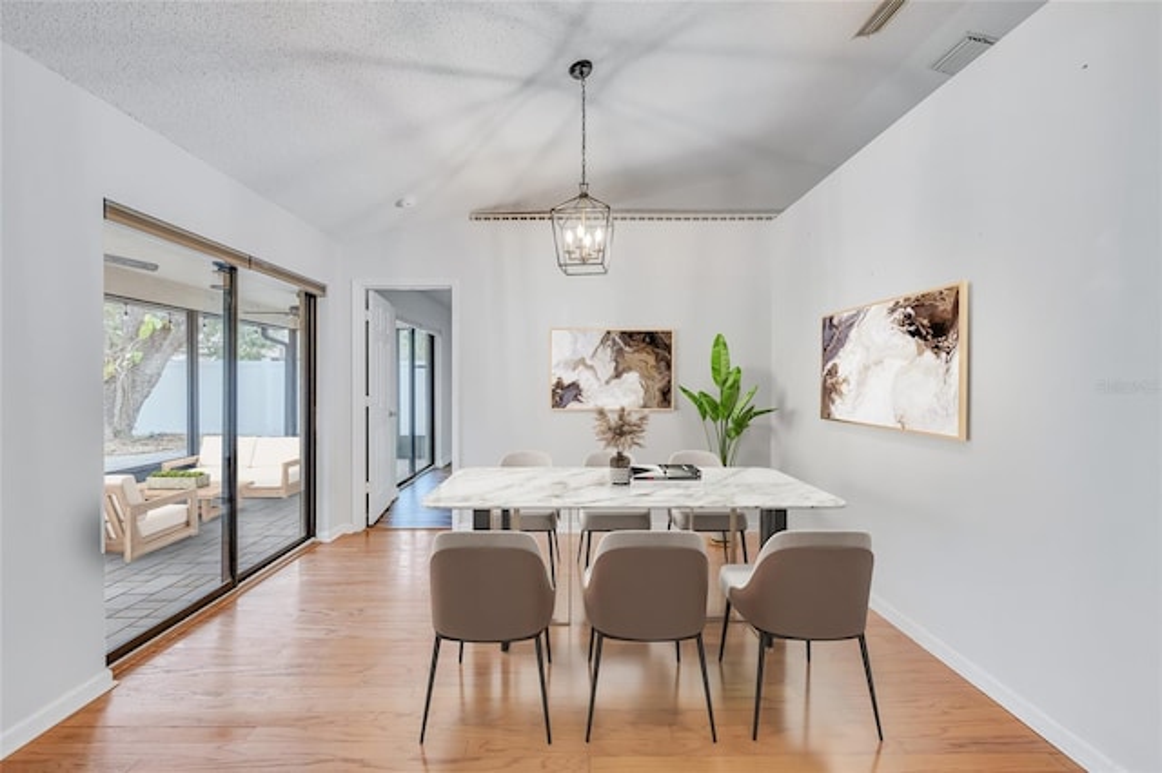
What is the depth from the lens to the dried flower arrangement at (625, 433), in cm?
285.2
